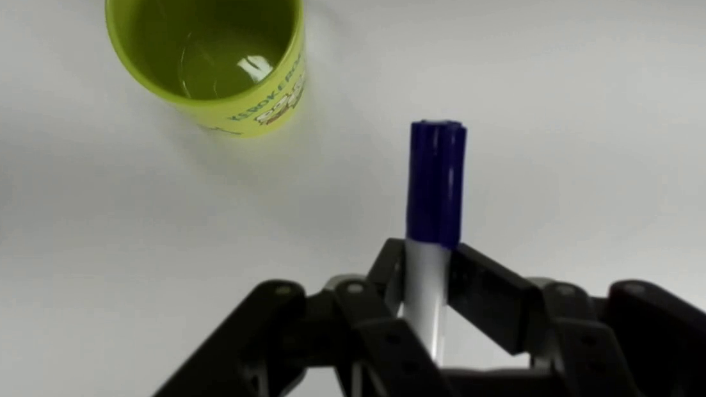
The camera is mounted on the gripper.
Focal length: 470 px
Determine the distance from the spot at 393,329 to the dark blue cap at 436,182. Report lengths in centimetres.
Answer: 7 cm
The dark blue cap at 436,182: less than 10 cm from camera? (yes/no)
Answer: no
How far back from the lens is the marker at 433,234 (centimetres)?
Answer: 15 cm
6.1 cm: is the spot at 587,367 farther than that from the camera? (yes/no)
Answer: yes
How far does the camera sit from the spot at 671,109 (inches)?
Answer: 12 in
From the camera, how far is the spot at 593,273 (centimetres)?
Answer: 31 cm
